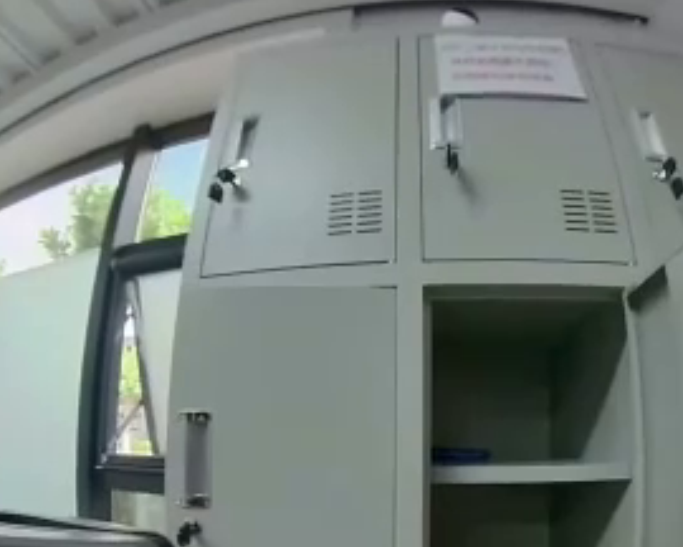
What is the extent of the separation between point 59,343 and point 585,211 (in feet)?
6.264

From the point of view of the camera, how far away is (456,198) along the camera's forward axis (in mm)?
472

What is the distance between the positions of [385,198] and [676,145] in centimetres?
42.7

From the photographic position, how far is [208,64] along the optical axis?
153.9 centimetres

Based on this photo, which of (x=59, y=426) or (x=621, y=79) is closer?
(x=621, y=79)

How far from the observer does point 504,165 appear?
0.478 m

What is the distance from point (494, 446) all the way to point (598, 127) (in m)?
0.604

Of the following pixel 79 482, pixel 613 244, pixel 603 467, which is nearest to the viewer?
pixel 603 467

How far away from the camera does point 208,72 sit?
1.570 meters

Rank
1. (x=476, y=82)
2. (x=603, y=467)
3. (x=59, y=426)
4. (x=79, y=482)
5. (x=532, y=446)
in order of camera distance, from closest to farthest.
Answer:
(x=603, y=467)
(x=476, y=82)
(x=532, y=446)
(x=79, y=482)
(x=59, y=426)

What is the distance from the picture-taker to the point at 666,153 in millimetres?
440

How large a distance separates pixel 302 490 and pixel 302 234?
307 millimetres

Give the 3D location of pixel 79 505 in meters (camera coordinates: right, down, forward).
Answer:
(-1.014, 0.769, 1.125)

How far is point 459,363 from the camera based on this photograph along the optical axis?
76.4cm

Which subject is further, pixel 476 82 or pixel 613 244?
pixel 476 82

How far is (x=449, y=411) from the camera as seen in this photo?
730 millimetres

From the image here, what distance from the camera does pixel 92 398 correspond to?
4.242 feet

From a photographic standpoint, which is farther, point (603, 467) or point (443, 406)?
point (443, 406)

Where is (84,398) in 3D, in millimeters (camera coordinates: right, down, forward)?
(-990, 409, 1293)

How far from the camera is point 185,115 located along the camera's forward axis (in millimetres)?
1776

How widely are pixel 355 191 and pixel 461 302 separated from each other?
19.6 centimetres

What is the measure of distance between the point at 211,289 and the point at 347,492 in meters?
0.278

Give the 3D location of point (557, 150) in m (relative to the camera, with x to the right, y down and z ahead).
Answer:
(0.276, -0.177, 0.473)
